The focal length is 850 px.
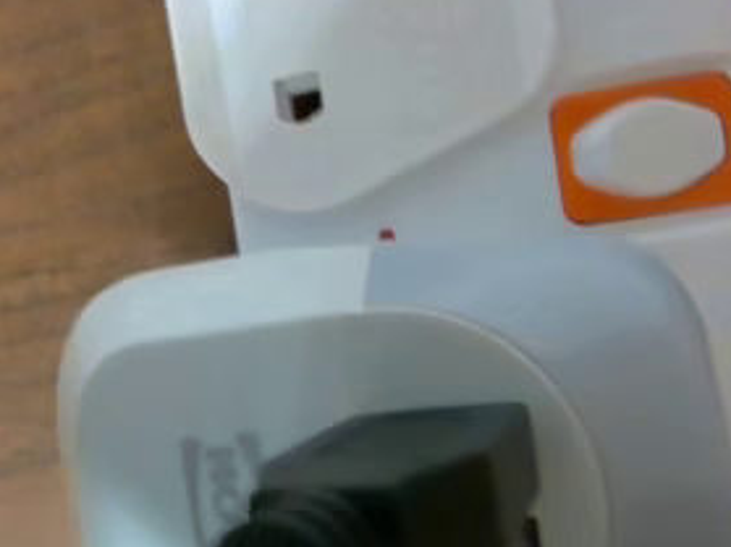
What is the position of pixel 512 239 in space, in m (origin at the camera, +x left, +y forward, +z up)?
(-0.017, 0.107, 0.004)

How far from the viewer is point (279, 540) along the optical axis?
1.70 inches

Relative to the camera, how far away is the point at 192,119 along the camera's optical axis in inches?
4.38

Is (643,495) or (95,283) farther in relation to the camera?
(95,283)

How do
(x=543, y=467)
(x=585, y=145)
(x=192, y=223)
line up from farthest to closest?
(x=192, y=223) → (x=585, y=145) → (x=543, y=467)

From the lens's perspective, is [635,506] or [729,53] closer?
[635,506]

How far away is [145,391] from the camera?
0.09 metres

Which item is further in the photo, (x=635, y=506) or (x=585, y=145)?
(x=585, y=145)

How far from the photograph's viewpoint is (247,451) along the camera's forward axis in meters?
0.08

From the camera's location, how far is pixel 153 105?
0.476ft

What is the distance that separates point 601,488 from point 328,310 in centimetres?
2.8

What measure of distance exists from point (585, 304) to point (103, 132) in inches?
3.90

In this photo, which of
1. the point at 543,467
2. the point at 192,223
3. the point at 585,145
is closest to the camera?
the point at 543,467

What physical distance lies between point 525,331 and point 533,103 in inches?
1.51

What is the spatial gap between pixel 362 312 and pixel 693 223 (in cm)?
4.8

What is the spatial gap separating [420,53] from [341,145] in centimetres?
1.4

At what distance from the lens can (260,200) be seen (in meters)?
0.11

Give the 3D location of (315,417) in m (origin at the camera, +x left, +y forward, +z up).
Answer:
(0.005, 0.079, -0.013)

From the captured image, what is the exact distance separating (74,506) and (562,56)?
7.7 centimetres

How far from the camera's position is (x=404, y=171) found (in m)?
0.11

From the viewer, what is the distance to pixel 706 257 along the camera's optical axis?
0.350 ft

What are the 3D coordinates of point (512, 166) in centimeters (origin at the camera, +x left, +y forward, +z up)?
(-1.7, 10.7, 1.3)

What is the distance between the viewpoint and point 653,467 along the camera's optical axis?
2.95 inches
